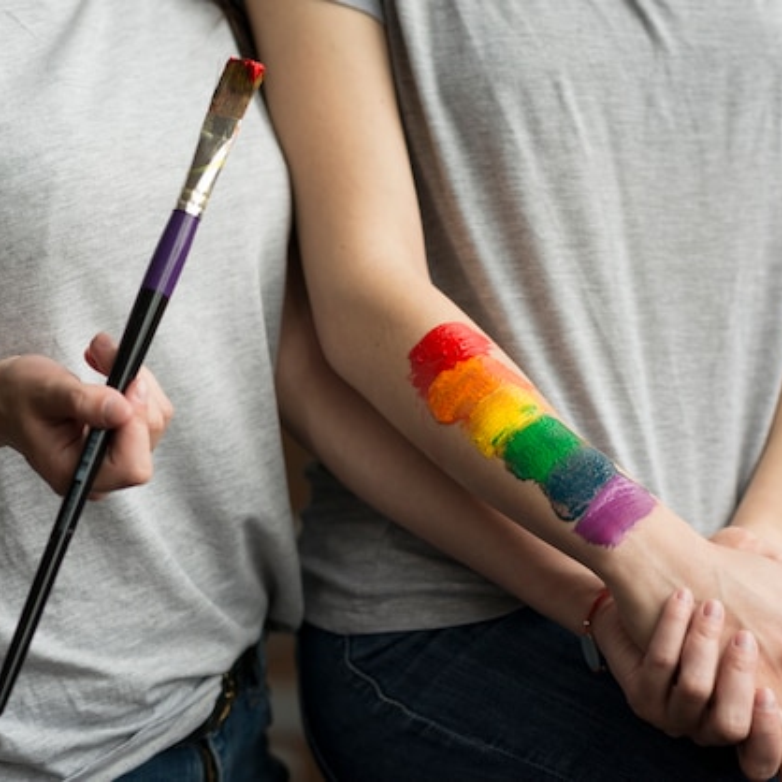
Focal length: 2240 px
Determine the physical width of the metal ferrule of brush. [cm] 1.3
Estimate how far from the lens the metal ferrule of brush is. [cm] 95.4
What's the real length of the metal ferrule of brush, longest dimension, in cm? 4.4
